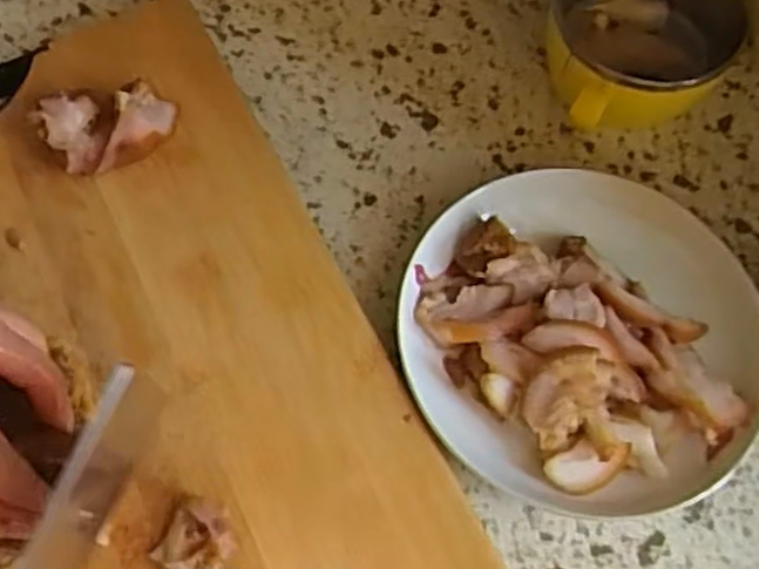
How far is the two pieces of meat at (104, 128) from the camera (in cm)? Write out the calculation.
Edges: (38, 133), (177, 112)
Physical size: about 7.2 cm
Size in the image = sqrt((177 - 38)^2 + (133 - 112)^2) = 141 px
Focal length: about 860 px
Distance = focal length * physical size / size in the image = 860 * 7.2 / 141 = 43.9 cm
